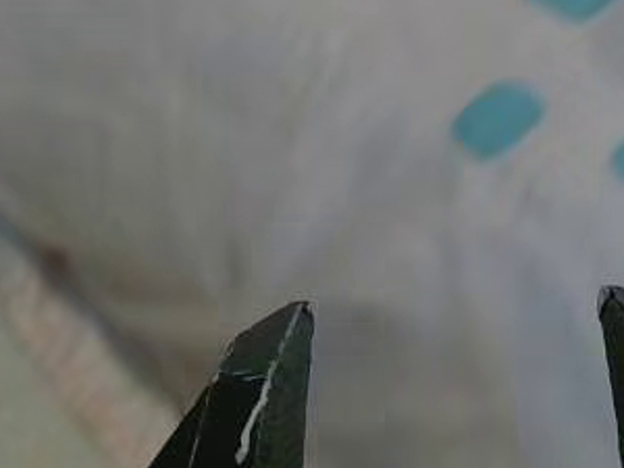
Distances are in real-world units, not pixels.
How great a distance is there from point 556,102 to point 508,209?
30 millimetres

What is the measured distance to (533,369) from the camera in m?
0.176

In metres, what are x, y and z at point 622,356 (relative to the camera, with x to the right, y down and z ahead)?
(0.038, 0.015, 0.102)

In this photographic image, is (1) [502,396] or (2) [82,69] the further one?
(2) [82,69]

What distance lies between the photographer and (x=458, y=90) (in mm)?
203

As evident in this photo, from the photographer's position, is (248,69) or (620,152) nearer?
(620,152)

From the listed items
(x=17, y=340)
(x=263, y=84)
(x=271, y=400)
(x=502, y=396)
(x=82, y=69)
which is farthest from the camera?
(x=17, y=340)

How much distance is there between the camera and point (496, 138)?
0.636 feet

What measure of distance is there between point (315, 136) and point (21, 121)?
0.113m

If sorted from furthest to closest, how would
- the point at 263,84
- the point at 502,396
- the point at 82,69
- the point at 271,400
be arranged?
1. the point at 82,69
2. the point at 263,84
3. the point at 502,396
4. the point at 271,400

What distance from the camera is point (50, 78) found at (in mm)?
269

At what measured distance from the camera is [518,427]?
176mm

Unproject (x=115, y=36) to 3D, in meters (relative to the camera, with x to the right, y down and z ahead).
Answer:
(-0.059, -0.060, 0.258)

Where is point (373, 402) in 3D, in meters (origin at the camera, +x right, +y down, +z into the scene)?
(0.015, 0.039, 0.200)

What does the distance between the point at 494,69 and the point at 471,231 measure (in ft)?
0.144

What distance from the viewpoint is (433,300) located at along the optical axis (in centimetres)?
18.8

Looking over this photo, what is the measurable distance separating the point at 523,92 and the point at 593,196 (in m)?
0.032

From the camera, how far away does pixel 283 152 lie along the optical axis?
217 mm

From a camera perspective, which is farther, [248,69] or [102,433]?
[102,433]

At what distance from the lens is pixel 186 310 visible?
244 mm

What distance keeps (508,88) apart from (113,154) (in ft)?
0.387

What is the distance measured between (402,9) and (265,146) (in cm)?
5.1

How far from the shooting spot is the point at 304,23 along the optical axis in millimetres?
229
